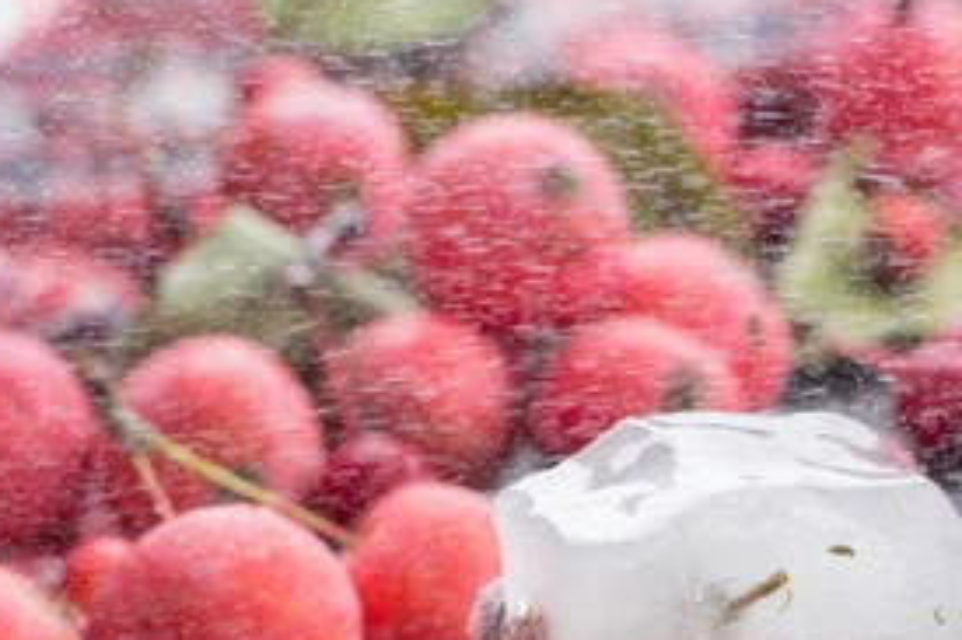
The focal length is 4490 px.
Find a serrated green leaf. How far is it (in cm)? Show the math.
Position in the image: (613, 134)
Edge pixels: (390, 92), (736, 208)
Span in pixels = sqrt((736 - 390)^2 + (208 - 92)^2) = 365 px
True span: about 4.1 cm
Depth = focal length * true span / span in pixels = 4490 * 4.1 / 365 = 50.4 cm
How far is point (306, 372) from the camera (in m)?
0.486
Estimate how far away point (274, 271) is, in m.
0.487
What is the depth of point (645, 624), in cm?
37.7
